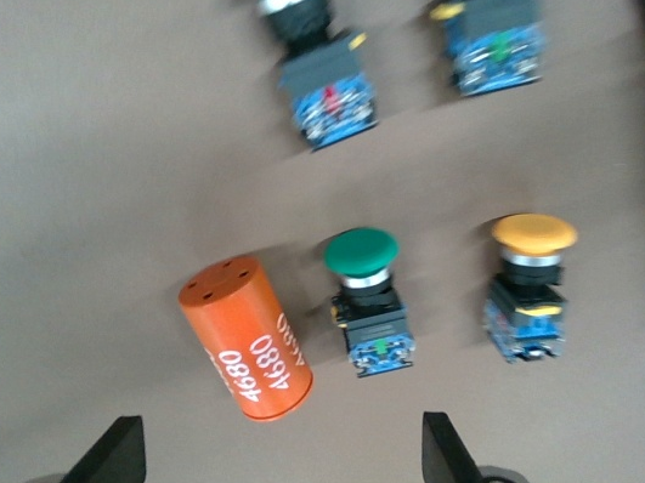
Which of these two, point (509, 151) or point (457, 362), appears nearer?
point (509, 151)

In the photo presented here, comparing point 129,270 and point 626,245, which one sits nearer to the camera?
point 129,270

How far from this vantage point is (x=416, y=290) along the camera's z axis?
0.28 m

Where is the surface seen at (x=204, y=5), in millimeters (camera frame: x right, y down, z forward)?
(-52, -105, 207)

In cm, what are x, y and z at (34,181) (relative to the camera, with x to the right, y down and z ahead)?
(-14.2, -3.0, 22.8)

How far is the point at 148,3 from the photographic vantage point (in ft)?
0.67

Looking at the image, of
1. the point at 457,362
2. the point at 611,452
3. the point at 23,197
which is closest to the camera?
the point at 23,197

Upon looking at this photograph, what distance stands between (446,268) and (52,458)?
277 mm

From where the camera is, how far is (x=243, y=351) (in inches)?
9.12

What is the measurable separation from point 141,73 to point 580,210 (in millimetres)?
243

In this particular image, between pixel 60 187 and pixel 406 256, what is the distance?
7.31 inches

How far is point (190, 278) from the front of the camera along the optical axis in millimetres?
259

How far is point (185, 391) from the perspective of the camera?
0.29 meters

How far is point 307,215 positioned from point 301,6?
0.337ft

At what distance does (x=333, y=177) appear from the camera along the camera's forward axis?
24.6cm

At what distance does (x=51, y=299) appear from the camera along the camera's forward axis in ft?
0.83

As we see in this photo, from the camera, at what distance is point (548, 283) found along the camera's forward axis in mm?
250

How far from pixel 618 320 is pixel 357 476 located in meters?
0.20

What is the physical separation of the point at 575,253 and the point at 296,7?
21.0 centimetres

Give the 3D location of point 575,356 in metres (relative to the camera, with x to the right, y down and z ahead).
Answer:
(0.167, 0.076, 0.311)

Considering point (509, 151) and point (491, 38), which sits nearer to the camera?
point (491, 38)

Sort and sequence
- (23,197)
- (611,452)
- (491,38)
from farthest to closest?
(611,452) → (23,197) → (491,38)

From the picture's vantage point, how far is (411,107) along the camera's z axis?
0.23 metres
